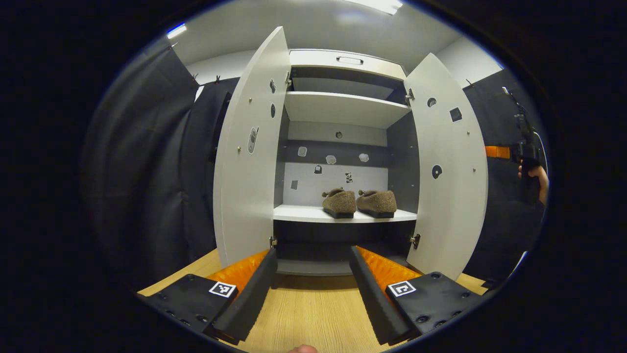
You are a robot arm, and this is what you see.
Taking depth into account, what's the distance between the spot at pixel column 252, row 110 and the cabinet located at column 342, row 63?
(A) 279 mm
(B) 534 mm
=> B
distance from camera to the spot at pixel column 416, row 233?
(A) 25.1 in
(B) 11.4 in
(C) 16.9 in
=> C
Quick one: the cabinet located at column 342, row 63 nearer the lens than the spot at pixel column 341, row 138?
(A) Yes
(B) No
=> A
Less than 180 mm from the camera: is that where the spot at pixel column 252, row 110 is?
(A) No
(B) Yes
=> A
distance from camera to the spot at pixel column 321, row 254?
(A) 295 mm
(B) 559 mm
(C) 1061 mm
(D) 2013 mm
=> B
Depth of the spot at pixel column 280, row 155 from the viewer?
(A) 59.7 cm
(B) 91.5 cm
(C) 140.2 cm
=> A
